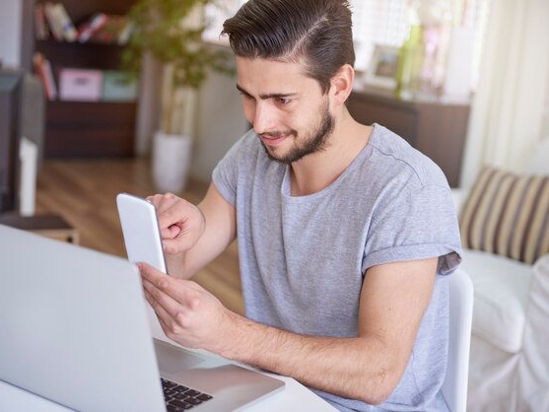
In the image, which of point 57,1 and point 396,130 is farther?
point 57,1

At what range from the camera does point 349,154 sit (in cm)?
150

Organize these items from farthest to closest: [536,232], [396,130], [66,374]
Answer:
[396,130], [536,232], [66,374]

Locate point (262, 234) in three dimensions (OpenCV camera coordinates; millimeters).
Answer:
(-21, 51, 1598)

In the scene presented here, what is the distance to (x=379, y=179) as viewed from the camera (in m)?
1.43

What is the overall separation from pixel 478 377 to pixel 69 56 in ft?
13.7

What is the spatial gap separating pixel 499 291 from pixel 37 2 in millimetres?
4065

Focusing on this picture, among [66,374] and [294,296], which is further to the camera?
[294,296]

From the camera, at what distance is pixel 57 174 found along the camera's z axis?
216 inches

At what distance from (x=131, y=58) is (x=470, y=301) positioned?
4416 millimetres

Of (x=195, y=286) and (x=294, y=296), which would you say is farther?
(x=294, y=296)

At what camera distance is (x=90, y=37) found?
19.2ft

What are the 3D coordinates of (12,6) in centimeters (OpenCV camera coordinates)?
(-118, -90, 398)

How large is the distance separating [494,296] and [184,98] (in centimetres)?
353

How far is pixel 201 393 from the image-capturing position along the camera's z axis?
1.17 metres

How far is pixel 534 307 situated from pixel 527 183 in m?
0.62

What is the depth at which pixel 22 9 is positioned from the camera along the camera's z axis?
5.38 m

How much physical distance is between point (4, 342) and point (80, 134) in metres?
5.00

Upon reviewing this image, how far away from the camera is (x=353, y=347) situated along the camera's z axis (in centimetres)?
127

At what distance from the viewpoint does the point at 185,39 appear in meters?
5.13

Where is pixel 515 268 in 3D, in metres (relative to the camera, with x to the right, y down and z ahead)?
(0.79, 0.20, 2.87)

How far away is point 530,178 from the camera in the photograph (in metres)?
3.03

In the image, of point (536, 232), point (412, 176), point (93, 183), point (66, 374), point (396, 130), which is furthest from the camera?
point (93, 183)
